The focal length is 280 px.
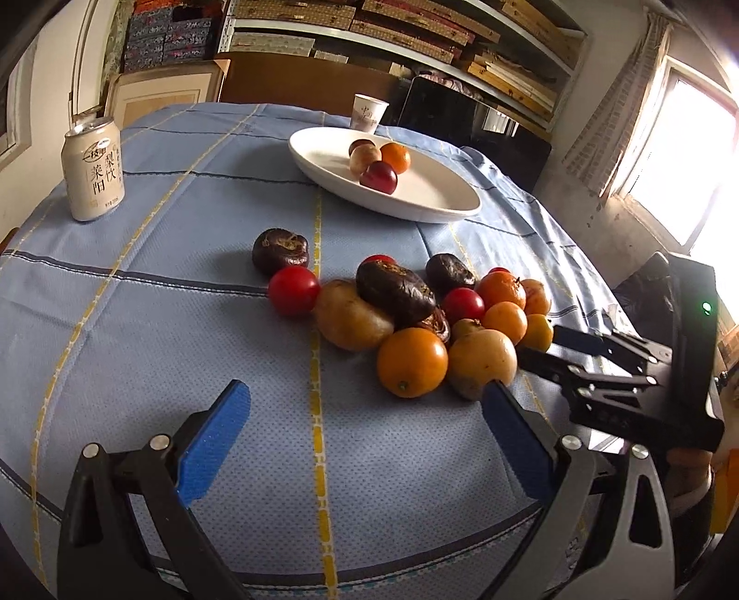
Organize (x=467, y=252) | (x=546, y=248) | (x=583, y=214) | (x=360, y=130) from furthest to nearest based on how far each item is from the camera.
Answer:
1. (x=583, y=214)
2. (x=360, y=130)
3. (x=546, y=248)
4. (x=467, y=252)

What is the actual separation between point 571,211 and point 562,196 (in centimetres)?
11.0

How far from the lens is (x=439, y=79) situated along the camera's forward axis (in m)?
1.10

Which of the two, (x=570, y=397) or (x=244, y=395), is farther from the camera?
(x=570, y=397)

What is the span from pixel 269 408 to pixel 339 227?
0.582ft

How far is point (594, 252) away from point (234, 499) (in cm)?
177.9

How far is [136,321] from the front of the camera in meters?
0.13

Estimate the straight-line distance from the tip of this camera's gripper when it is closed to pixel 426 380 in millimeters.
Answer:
31

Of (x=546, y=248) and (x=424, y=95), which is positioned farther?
(x=424, y=95)

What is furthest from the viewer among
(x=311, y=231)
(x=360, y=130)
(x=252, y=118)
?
(x=360, y=130)

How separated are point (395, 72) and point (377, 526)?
63.40 inches

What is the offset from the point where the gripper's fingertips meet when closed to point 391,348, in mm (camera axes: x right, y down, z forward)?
(14, -13, 13)

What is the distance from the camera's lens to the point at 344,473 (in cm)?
11.5

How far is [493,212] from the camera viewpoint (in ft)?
1.42

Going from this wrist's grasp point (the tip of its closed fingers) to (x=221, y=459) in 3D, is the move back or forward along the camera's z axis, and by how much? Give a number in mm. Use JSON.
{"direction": "back", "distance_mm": 52}

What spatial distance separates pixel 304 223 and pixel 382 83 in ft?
4.21

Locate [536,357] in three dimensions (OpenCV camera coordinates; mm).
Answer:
(121, 37, 174)

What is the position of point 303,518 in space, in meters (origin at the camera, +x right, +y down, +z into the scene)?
(-0.026, 0.091, 0.094)

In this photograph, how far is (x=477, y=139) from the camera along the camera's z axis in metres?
1.23

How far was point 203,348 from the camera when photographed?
13.8cm

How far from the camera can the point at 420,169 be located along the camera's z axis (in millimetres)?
414

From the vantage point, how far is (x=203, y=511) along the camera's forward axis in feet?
0.27

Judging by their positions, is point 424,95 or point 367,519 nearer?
point 367,519

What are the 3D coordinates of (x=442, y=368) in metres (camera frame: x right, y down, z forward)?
(0.040, 0.033, 0.143)

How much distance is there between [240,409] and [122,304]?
120 mm

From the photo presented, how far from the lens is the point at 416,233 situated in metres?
0.29

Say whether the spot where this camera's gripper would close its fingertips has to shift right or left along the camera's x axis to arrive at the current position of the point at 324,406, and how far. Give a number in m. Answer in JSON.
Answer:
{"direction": "left", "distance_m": 0.020}
